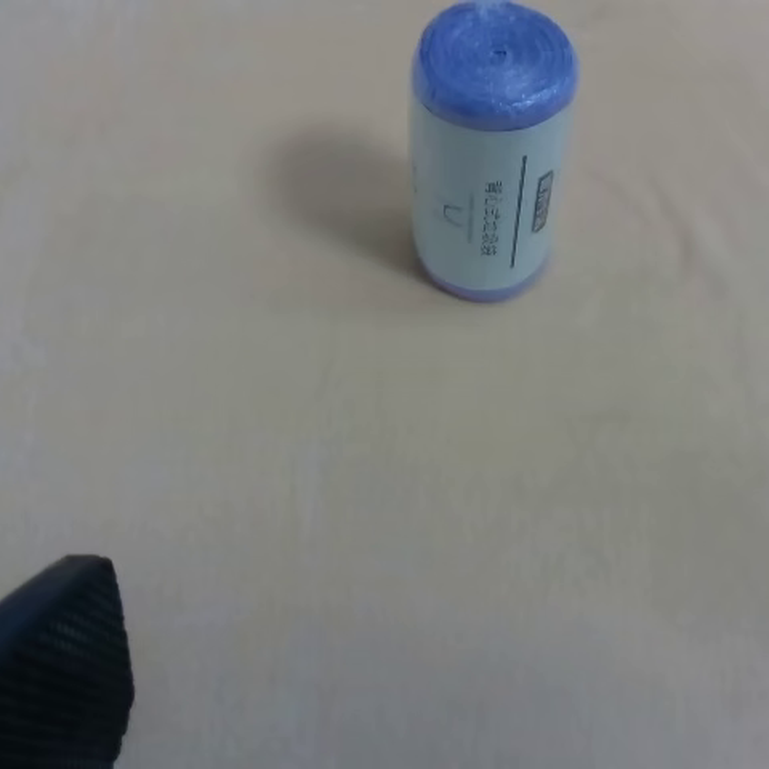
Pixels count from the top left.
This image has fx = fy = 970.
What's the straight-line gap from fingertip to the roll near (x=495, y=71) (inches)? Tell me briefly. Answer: 10.8 in, roughly.
